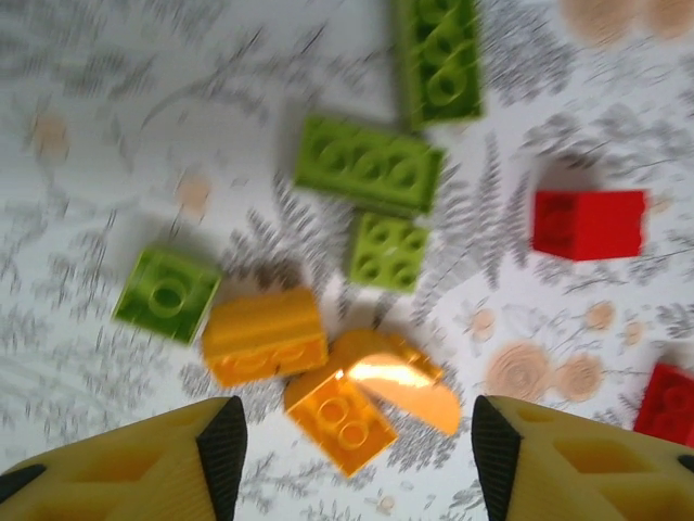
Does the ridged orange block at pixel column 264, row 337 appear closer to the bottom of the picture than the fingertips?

nope

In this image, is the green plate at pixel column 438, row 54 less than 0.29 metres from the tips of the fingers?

yep

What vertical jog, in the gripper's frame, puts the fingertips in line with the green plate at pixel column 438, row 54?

0.073 metres up

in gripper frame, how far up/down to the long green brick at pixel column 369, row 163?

0.030 metres up

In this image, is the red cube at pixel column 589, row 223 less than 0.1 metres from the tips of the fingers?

nope

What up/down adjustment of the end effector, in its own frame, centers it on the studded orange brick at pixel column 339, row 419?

0.076 metres down

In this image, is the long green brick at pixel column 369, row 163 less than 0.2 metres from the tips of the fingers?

yep

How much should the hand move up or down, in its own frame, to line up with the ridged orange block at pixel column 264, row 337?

0.026 metres down

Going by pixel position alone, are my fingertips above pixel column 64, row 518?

yep

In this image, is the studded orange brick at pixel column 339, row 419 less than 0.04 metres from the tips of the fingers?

nope

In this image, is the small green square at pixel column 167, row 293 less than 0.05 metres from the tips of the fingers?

nope

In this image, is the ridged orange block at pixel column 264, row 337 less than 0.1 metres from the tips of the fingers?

yep

